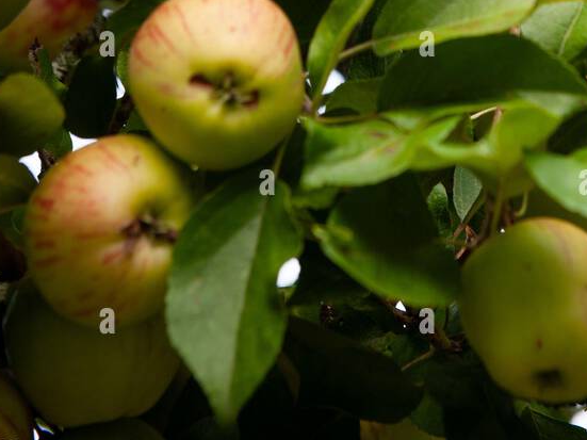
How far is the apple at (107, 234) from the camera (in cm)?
113.8
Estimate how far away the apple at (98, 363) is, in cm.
117.5
